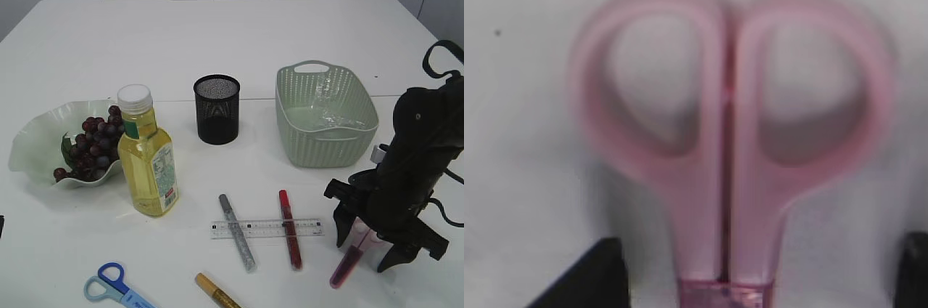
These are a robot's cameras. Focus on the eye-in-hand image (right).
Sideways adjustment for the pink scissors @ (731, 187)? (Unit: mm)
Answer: left by 5 mm
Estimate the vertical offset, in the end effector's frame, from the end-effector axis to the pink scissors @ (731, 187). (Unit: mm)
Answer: up by 16 mm
